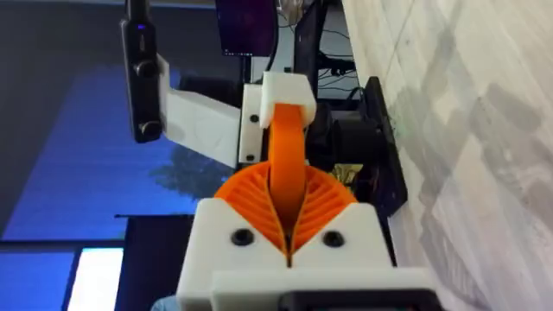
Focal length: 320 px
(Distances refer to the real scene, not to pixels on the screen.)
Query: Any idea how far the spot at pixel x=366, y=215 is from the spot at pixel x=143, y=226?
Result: Approx. 1.52 metres.
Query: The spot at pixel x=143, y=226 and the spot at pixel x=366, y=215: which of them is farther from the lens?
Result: The spot at pixel x=143, y=226.
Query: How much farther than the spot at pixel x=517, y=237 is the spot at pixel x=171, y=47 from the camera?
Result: Approx. 2.71 metres.
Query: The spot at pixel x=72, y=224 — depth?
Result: Approx. 2.18 metres.
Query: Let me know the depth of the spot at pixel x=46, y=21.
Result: Approx. 2.86 metres.
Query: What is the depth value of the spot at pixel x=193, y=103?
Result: Approx. 0.30 metres.
